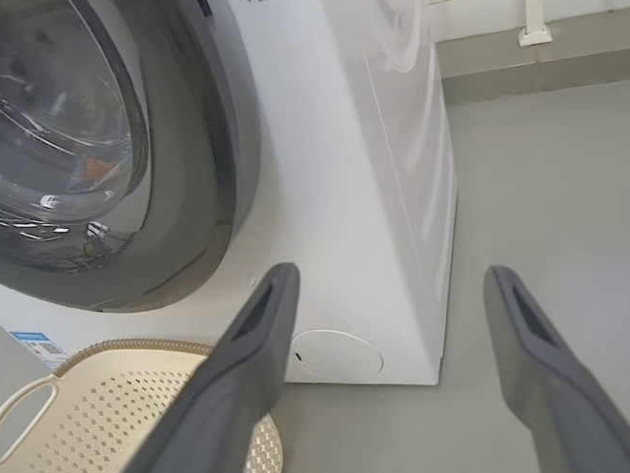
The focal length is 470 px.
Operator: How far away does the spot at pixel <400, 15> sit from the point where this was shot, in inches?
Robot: approx. 16.5 in
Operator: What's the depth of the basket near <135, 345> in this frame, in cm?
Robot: approx. 55.7 cm
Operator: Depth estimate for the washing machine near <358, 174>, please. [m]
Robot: approx. 0.330 m
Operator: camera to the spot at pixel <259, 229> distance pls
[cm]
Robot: approx. 39.7 cm
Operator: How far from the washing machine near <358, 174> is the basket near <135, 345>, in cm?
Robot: approx. 36.2 cm
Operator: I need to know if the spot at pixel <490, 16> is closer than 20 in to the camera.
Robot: no
